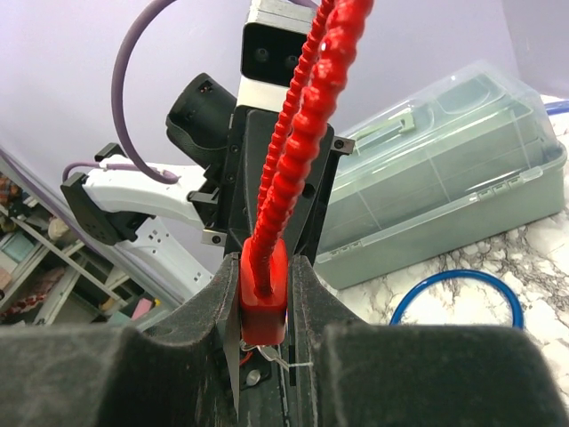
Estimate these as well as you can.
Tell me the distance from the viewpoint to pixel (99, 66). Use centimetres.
70.4 cm
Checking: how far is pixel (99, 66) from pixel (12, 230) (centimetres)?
232.6 cm
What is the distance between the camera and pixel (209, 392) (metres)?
0.062 m
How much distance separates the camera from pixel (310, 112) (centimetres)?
7.1 cm
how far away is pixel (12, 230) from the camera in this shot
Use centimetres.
240.2 cm
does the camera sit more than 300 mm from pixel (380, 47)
Yes
